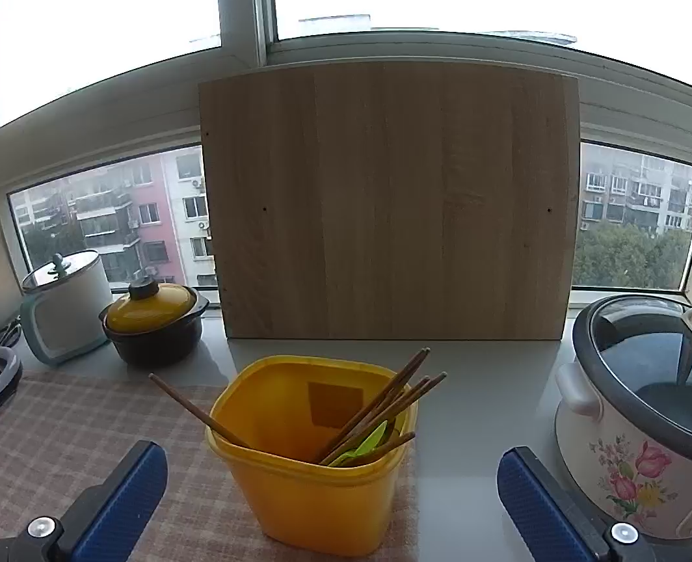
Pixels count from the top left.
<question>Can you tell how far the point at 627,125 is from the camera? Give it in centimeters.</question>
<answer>50.0 cm</answer>
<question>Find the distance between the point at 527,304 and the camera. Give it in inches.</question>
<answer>22.7 in</answer>
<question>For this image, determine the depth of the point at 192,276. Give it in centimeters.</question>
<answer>77.7 cm</answer>
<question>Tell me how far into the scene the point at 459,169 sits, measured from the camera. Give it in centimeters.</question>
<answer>52.9 cm</answer>
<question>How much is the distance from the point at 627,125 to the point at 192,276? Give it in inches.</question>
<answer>33.7 in</answer>
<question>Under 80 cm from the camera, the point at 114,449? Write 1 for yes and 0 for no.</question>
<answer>1</answer>
